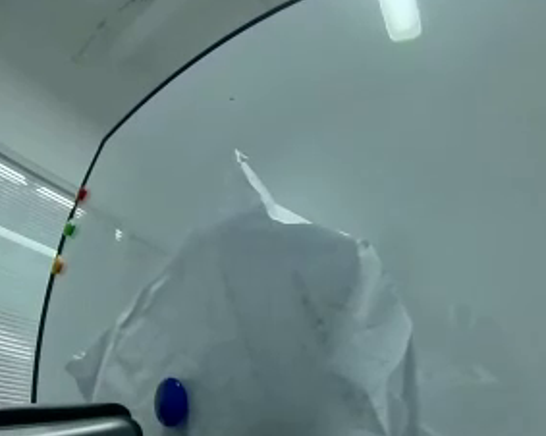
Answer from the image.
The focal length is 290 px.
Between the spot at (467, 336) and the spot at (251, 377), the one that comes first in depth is the spot at (467, 336).
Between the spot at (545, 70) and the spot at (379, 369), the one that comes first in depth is the spot at (379, 369).
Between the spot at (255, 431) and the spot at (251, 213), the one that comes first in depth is the spot at (255, 431).
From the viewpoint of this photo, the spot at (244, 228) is 198mm away.
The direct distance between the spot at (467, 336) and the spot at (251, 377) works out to 106mm.
